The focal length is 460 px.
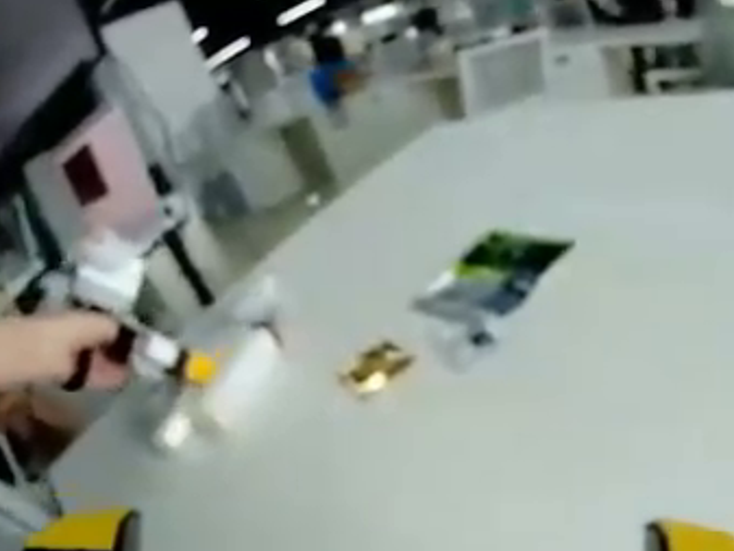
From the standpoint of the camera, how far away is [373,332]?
0.471 m

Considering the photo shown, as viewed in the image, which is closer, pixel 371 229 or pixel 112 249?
pixel 112 249

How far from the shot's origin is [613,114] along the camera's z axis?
0.803 meters

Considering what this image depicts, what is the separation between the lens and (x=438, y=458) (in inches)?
11.89

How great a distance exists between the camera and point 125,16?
12.150 feet

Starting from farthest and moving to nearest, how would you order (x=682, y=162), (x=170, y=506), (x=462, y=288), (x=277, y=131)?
(x=277, y=131) > (x=682, y=162) > (x=462, y=288) > (x=170, y=506)

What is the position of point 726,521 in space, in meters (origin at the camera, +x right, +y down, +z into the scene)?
(0.197, 0.131, 0.168)

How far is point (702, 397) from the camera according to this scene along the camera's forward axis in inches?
9.59

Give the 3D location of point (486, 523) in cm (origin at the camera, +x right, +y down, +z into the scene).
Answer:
(7.1, 14.8, 24.2)

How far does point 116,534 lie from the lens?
82mm

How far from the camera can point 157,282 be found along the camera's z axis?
82.38 inches

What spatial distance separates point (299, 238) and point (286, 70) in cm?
472.7

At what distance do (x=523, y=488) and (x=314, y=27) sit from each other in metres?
5.282

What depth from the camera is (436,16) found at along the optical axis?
4188 mm

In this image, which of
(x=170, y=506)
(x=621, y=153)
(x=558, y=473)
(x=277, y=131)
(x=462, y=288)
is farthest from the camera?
(x=277, y=131)

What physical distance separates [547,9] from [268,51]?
3011 mm

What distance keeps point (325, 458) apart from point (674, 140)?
69.2cm

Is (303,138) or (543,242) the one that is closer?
(543,242)

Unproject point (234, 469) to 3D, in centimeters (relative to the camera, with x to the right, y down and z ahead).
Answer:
(-11.8, 16.8, 36.8)

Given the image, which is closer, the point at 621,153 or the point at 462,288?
the point at 462,288

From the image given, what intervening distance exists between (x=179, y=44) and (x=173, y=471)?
4860mm

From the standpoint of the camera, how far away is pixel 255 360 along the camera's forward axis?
47.7 cm

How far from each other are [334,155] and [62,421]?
2379mm
